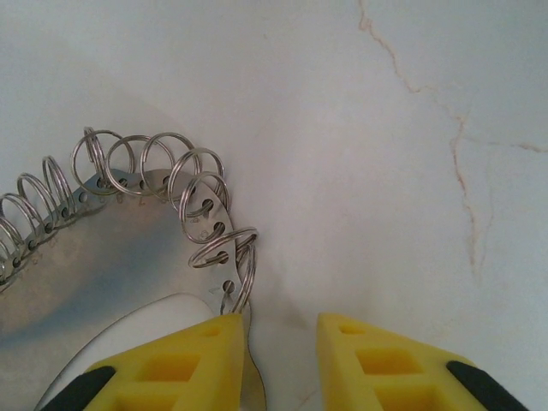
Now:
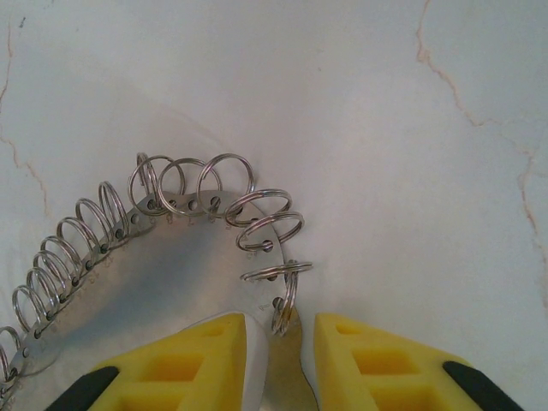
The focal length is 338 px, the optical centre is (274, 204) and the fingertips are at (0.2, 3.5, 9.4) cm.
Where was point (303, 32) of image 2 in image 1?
[250, 1]
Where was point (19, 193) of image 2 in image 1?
out of view
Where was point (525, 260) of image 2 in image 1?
[455, 221]
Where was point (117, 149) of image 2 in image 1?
[61, 123]
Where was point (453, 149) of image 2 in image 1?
[392, 116]
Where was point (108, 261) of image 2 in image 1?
[53, 241]
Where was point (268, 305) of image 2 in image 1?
[217, 288]
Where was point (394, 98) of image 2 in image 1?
[337, 66]
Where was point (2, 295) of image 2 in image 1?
out of view
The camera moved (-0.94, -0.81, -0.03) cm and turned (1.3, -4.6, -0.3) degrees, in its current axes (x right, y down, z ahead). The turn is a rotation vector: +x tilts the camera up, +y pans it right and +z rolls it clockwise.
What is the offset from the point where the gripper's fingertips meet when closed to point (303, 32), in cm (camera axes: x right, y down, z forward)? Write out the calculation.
In image 1: (250, 1)
Lens distortion: small
With the camera's turn undone = (250, 1) rotated by (-1.3, 4.6, 0.3) degrees = (278, 12)
Shift in x = 278 - 303 = -25 px
Pixels from centre = 278 - 274 = 4 px
Depth = (focal length * move right - pixels from centre * move ahead) / shift = (338 * (-0.94) - 4 * (-0.03)) / (-25) = (-317.72 - (-0.12)) / (-25) = -317.6 / (-25) = 12.7 cm
Right of the camera = (x - centre x) * depth / focal length = (303 - 274) * 12.7 / 338 = 1.1 cm
Down from the camera = (y - centre y) * depth / focal length = (32 - 204) * 12.7 / 338 = -6.5 cm
Offset = (right, down, depth) - fingertips = (1.1, -6.5, 12.7) - (0.2, 3.5, 9.4) = (0.9, -10.0, 3.3) cm
Would the fingertips close on that exact spot? no
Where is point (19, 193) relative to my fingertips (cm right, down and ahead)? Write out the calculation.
In image 1: out of view, so can't triangulate
Estimated depth: about 16.4 cm
Right of the camera: about -12.6 cm
Down from the camera: about -0.5 cm
Offset = (right, down, depth) - fingertips = (-12.6, -0.5, 16.4) - (0.2, 3.5, 9.4) = (-12.8, -4.0, 7.0) cm
Would the fingertips close on that exact spot? no
